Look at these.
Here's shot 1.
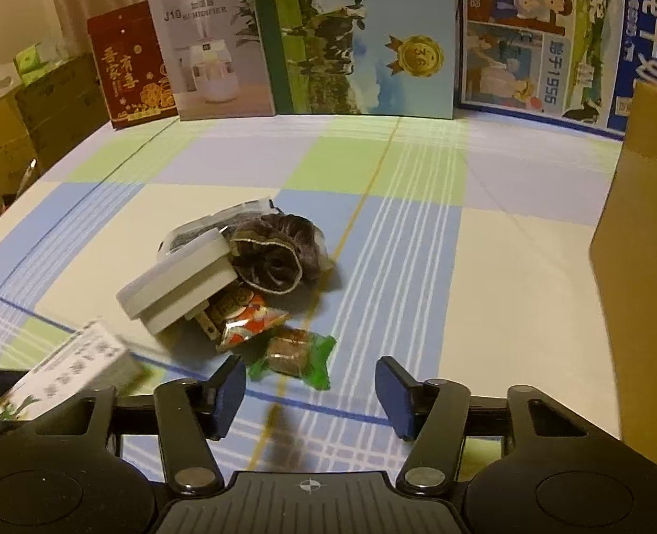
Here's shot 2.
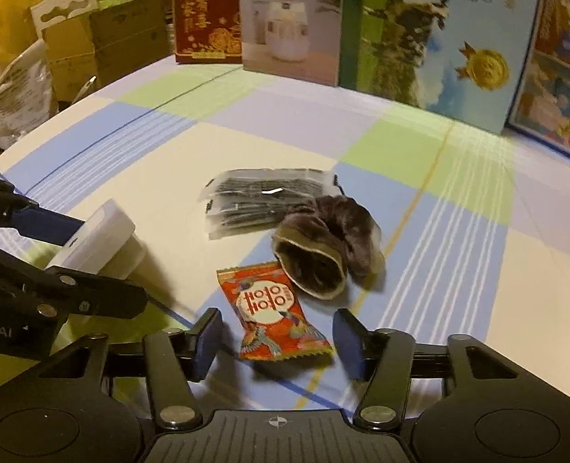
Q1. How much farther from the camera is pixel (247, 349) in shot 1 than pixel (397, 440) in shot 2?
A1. 15.8 centimetres

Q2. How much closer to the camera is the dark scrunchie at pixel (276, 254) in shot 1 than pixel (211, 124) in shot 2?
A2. 11.2 centimetres

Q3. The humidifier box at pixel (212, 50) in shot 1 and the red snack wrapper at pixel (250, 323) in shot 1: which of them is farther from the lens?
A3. The humidifier box

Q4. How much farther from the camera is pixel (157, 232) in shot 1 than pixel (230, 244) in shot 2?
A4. 8.7 centimetres

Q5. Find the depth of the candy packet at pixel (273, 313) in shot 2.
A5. Around 15.5 centimetres

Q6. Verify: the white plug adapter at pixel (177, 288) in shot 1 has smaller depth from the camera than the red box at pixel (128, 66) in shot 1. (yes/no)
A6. Yes

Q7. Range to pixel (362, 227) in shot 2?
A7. Around 16.6 centimetres

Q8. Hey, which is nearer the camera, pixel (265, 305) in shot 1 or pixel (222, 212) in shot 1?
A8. Pixel (265, 305) in shot 1

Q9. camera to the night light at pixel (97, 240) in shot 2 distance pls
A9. Around 13.7 centimetres

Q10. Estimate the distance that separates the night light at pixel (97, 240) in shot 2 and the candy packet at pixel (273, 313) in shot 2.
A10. Around 8.7 centimetres

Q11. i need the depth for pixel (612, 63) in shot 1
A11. Around 30.0 centimetres

